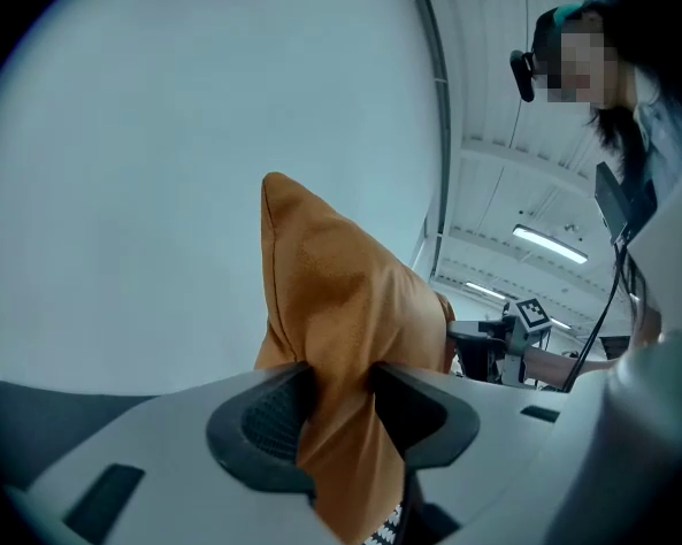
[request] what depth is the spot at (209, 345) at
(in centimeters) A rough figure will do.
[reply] 29 centimeters
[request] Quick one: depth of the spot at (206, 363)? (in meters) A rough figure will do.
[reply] 0.29 meters
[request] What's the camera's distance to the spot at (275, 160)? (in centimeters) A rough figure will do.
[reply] 30 centimeters
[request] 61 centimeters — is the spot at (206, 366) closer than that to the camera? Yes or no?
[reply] Yes
